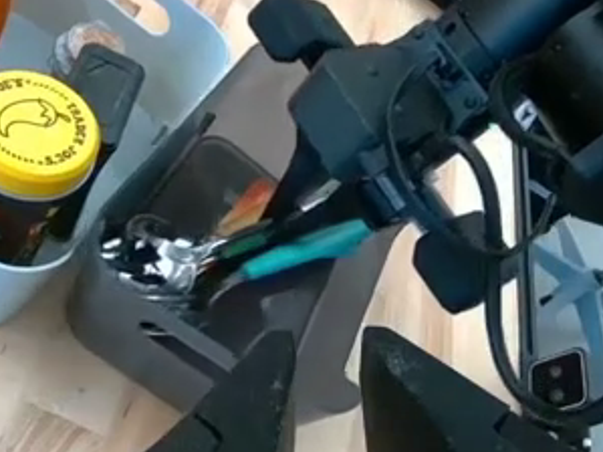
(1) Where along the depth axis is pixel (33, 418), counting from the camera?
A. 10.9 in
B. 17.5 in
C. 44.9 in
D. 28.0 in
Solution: A
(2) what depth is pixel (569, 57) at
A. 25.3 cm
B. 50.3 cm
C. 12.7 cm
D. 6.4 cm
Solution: A
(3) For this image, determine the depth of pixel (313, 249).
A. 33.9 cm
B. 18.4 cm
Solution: A
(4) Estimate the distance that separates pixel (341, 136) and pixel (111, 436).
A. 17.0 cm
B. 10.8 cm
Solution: A
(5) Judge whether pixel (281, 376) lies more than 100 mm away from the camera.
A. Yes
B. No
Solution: B
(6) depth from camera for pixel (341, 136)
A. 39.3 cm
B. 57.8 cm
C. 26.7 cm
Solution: C
